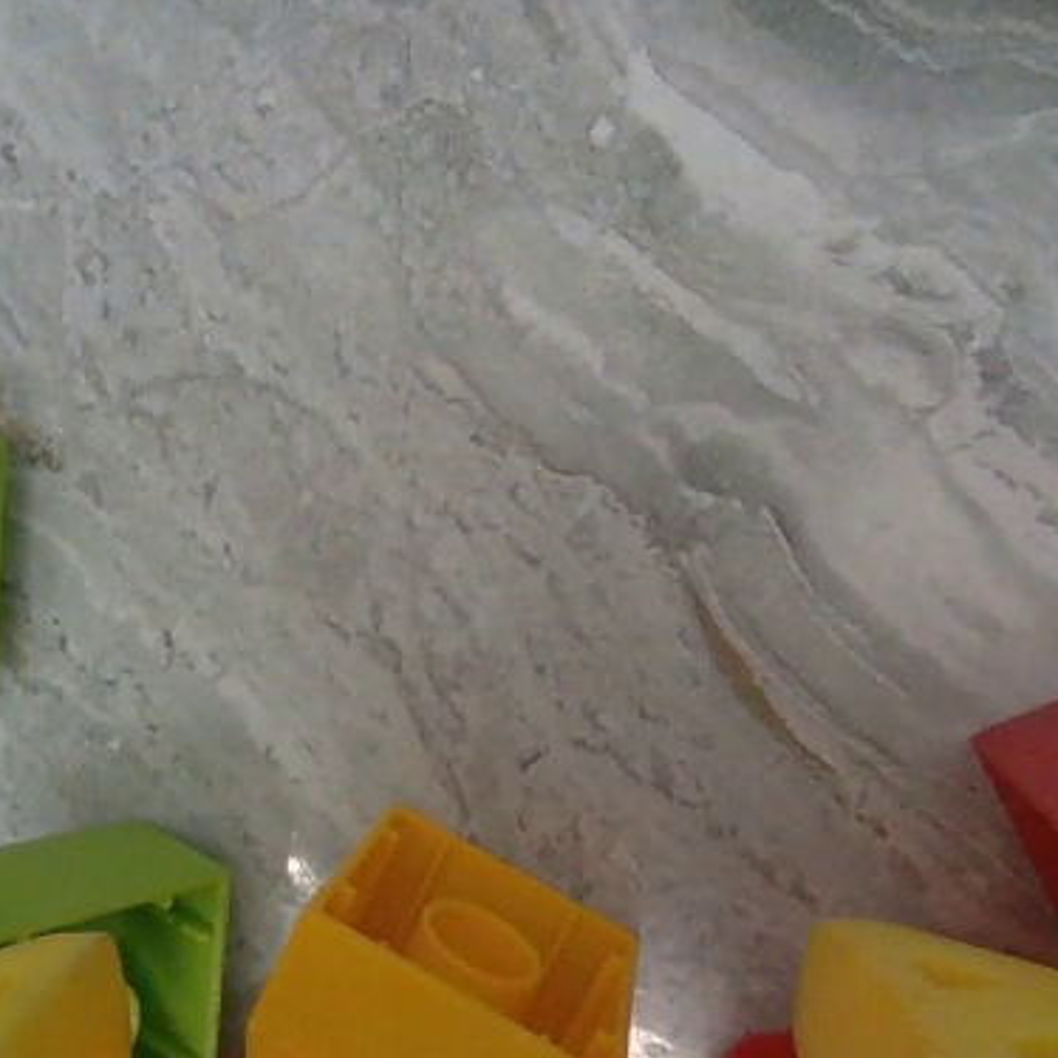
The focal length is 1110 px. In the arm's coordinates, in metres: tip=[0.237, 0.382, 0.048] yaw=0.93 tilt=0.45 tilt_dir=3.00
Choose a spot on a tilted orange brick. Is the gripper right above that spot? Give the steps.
Tilted orange brick: pixel (448, 1028)
Going straight down, the gripper lands at: (486, 936)
Error right in the picture ≈ -0.001 m
Error up in the picture ≈ -0.005 m
Picture right, in the arm's axes = (cos(yaw), sin(yaw)) = (cos(0.93), sin(0.93)) = (0.598, 0.802)
Picture up, in the arm's axes = (-sin(yaw), cos(yaw)) = (-0.802, 0.598)
Move = error right * picture right + error up * picture up = -0.001 * (0.598, 0.802) + (-0.005) * (-0.802, 0.598) = (0.003, -0.004) m
Target = tip + move = (0.237, 0.382) + (0.003, -0.004) = (0.240, 0.378) m
Length of the move = sqrt(0.003^2 + (-0.004)^2) = 0.005 m
Lined up (within 0.02 m)? 0.005 < 0.02, so yes
